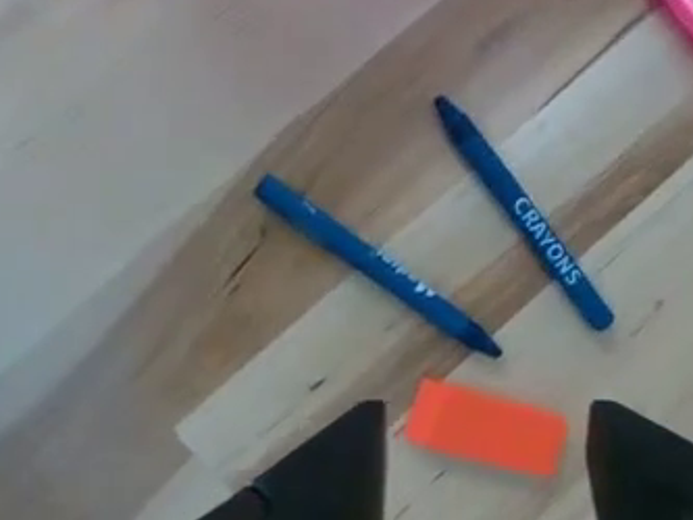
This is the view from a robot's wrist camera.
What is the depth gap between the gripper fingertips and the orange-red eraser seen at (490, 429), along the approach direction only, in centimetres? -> approx. 9.7 centimetres
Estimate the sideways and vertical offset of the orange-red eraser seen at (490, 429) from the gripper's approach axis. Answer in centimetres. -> 0.7 centimetres to the right / 5.3 centimetres down
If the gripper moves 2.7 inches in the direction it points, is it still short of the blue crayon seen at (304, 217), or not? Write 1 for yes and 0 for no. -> 1
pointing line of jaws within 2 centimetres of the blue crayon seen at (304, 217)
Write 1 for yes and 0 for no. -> 0
